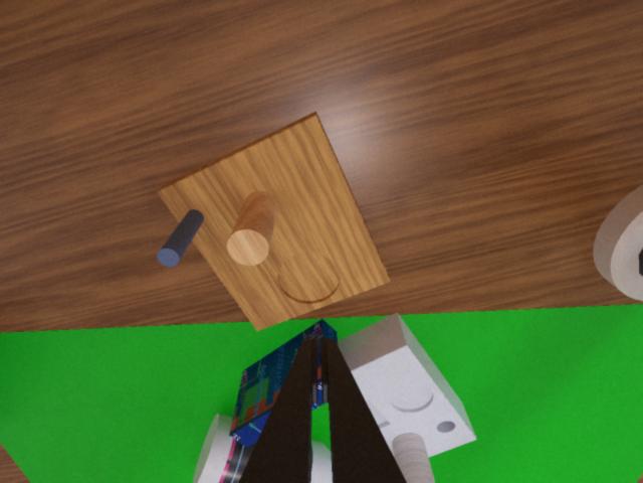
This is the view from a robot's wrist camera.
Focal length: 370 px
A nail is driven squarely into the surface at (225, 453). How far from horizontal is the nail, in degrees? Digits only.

29

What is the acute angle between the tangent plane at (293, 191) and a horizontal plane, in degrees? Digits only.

0

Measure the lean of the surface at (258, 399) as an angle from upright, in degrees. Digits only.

0

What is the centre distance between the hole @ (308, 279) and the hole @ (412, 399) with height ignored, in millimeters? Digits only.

120

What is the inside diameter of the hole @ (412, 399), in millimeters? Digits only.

32

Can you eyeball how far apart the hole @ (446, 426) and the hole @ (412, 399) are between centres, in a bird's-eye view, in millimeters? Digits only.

46

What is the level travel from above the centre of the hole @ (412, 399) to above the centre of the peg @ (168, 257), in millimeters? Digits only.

202

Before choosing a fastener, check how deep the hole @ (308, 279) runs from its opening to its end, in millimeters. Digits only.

3

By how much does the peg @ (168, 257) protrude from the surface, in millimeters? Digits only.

47

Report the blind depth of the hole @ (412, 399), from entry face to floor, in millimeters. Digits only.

3

